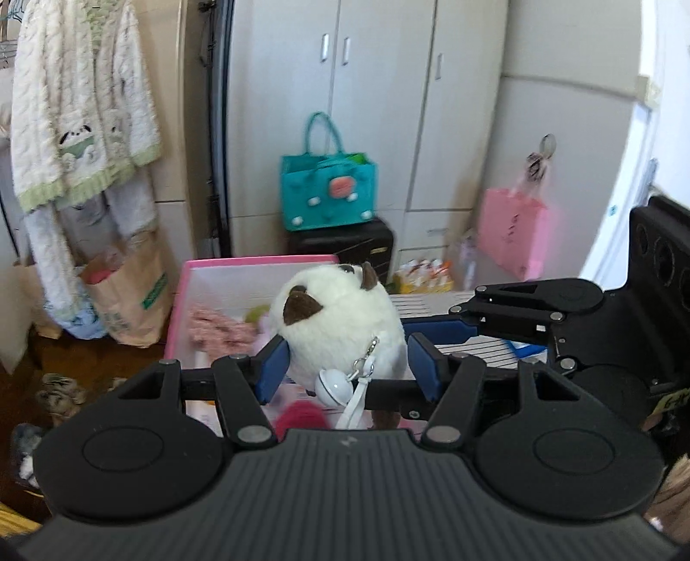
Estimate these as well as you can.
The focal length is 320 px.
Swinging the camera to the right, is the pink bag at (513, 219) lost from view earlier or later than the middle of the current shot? later
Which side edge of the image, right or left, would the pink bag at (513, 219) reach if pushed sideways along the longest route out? left
